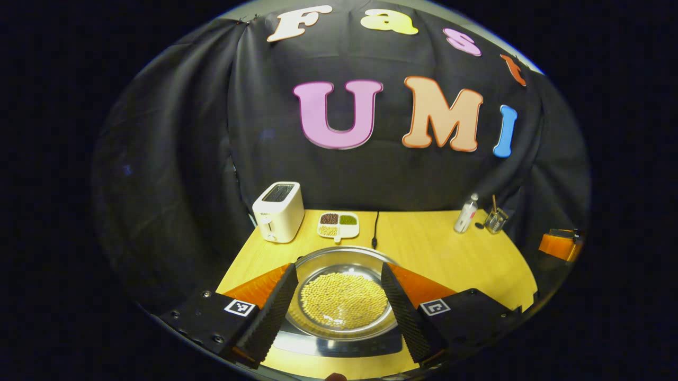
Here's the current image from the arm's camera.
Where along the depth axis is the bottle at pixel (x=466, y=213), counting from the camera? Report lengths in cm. 47
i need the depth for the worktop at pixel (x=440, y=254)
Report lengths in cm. 42
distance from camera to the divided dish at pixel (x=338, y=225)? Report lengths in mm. 606
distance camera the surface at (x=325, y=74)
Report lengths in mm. 437
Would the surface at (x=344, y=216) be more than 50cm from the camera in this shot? Yes.
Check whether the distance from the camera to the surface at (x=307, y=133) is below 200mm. No.
